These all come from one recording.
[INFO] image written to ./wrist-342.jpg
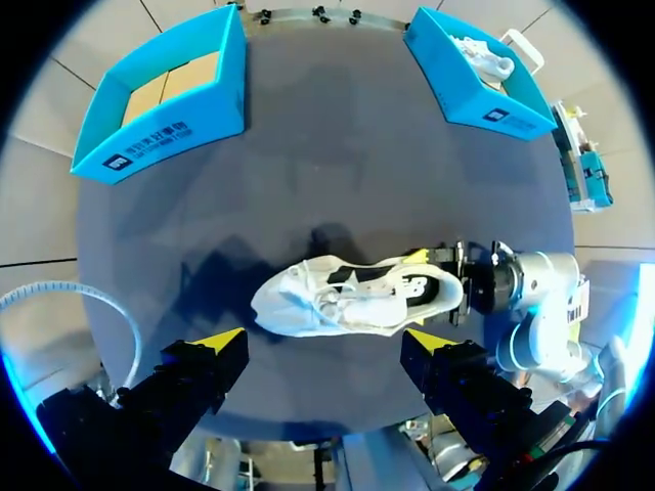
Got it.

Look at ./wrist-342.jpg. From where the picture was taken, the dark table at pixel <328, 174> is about thirty-three centimetres away.
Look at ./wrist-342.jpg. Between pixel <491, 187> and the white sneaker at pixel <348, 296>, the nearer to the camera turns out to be the white sneaker at pixel <348, 296>.
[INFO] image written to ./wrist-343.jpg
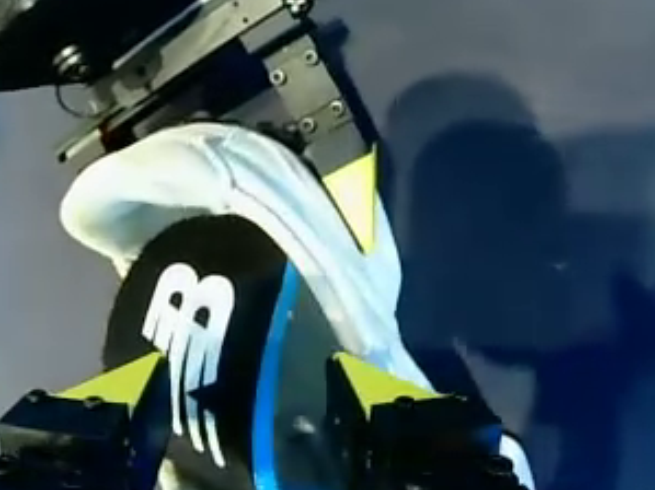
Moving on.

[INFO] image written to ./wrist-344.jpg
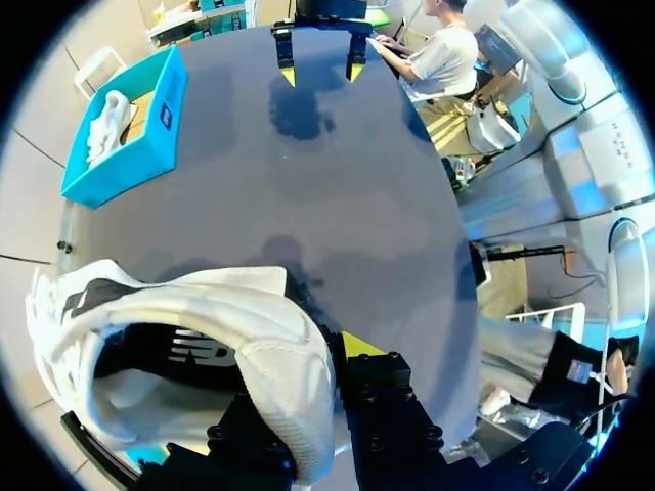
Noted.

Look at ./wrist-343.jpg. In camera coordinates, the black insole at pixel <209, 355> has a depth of twelve centimetres.
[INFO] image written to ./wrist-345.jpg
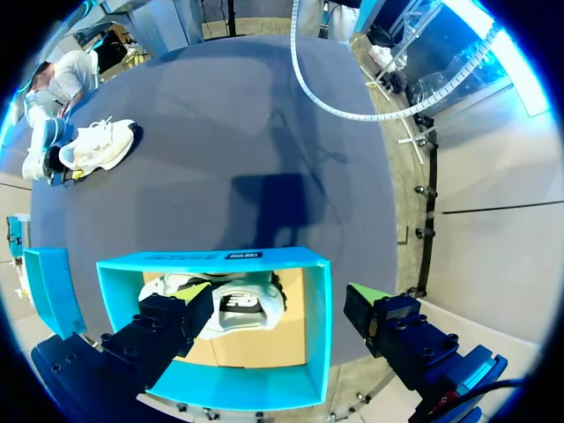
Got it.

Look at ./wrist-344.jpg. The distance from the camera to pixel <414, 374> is forty-one centimetres.
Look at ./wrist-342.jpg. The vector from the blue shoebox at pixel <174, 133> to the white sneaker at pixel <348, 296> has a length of thirty-six centimetres.
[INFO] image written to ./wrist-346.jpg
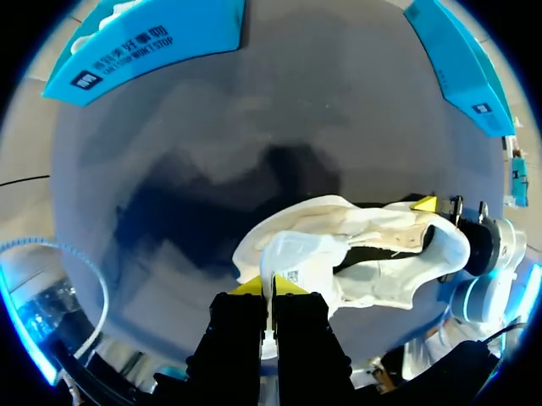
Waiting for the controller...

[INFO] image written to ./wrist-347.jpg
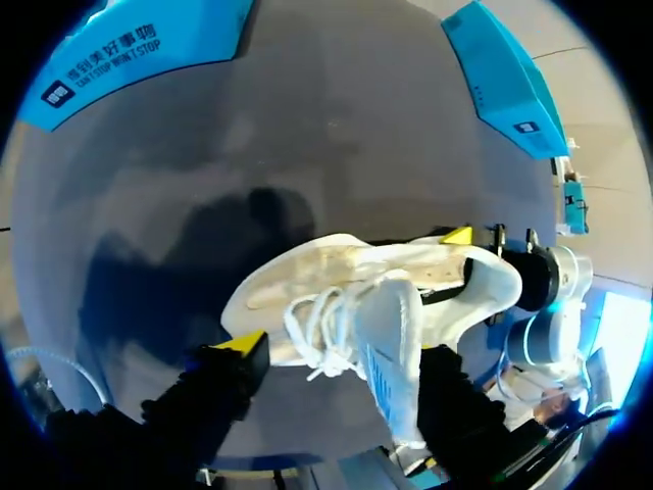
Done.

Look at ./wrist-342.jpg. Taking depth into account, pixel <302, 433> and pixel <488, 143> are seventy-eight centimetres apart.
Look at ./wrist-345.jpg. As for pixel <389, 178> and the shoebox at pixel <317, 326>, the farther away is pixel <389, 178>.
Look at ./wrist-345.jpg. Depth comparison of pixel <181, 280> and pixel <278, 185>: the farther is pixel <278, 185>.
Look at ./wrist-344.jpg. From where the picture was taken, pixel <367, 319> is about forty centimetres away.
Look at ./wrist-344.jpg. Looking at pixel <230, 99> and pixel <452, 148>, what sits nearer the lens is pixel <230, 99>.
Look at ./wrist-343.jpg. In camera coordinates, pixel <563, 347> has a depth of nineteen centimetres.
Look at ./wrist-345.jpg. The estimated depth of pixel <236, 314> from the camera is twenty-nine centimetres.
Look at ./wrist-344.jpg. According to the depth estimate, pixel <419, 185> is forty-six centimetres from the camera.
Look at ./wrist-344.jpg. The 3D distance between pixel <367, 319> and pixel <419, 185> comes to thirty-three centimetres.
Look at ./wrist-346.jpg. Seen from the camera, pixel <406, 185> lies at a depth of twenty-one centimetres.
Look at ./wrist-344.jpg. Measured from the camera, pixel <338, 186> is forty-two centimetres away.
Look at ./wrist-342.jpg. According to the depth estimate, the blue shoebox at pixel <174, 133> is twenty-five centimetres from the camera.
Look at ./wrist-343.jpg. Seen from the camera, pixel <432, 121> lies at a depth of twenty centimetres.
